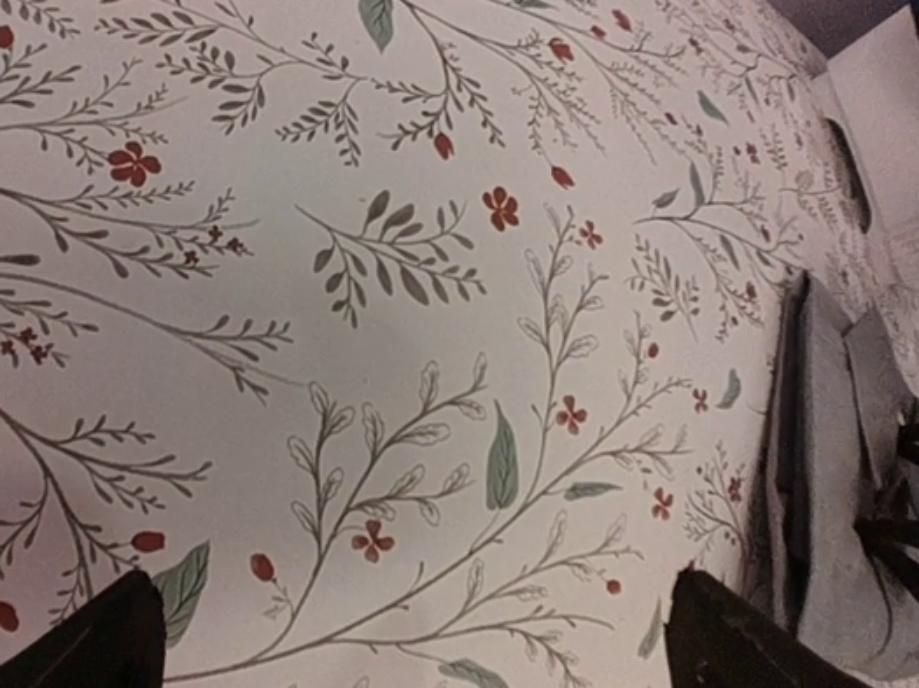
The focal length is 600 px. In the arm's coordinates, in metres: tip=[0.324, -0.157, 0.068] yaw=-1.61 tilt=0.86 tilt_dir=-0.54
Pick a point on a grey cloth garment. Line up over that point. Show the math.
Grey cloth garment: pixel (832, 447)
Going straight down, the gripper lands at: (295, 561)
Gap right in the image ≈ 0.298 m
Gap up in the image ≈ 0.026 m
Image right, in the arm's axes = (cos(yaw), sin(yaw)) = (cos(-1.61), sin(-1.61)) = (-0.039, -0.999)
Image up, in the arm's axes = (-sin(yaw), cos(yaw)) = (0.999, -0.039)
Move = gap right × image right + gap up × image up = 0.298 × (-0.039, -0.999) + 0.026 × (0.999, -0.039) = (0.014, -0.299) m
New position = tip + move = (0.324, -0.157) + (0.014, -0.299) = (0.338, -0.456) m
Length of the move = √(0.014² + (-0.299)²) = 0.299 m
Lined up before the move (within 0.02 m)? 0.299 ≥ 0.02, so no
